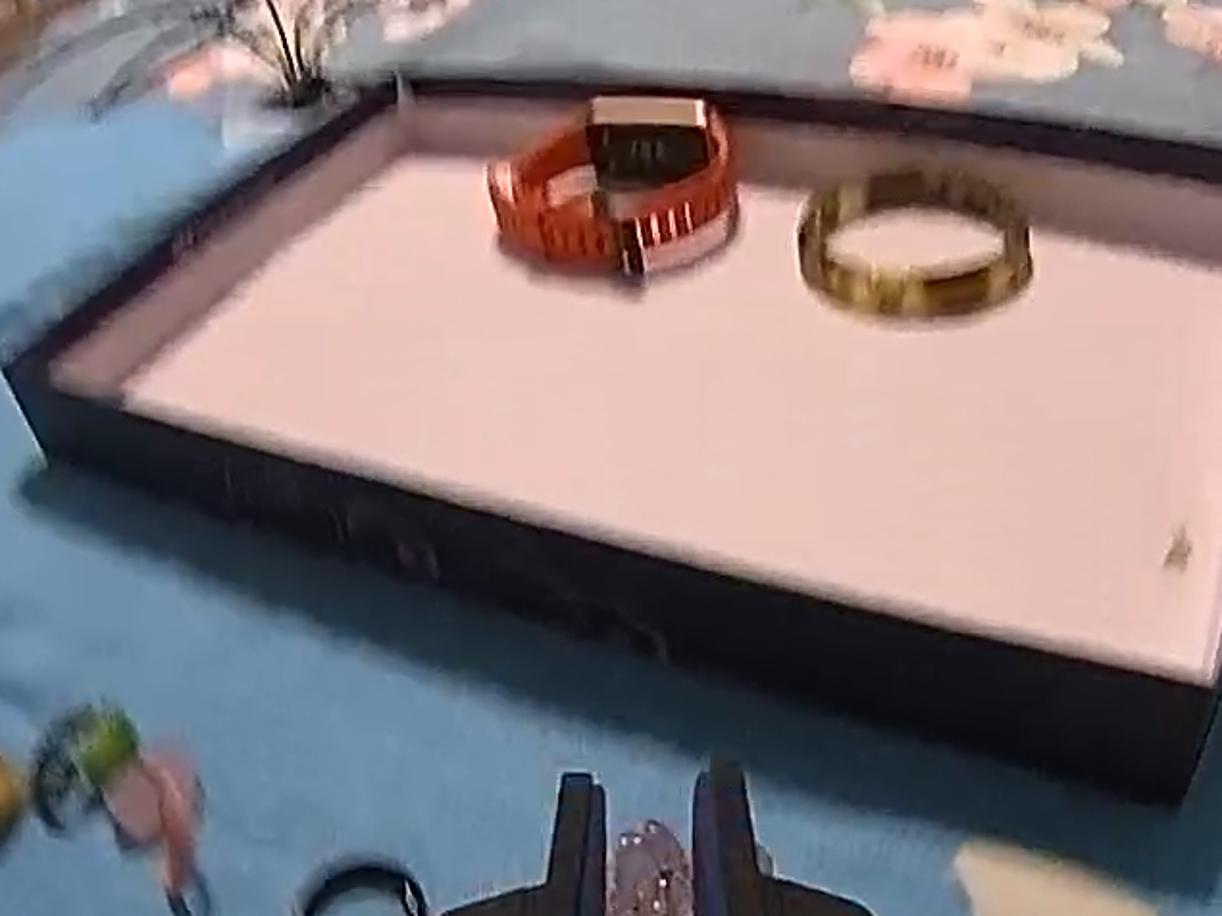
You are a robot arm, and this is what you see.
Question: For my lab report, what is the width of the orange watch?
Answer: That'd be about 72 mm.

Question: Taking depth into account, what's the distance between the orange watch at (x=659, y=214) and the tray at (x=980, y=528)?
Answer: Roughly 133 mm.

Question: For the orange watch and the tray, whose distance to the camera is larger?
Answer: Probably the orange watch.

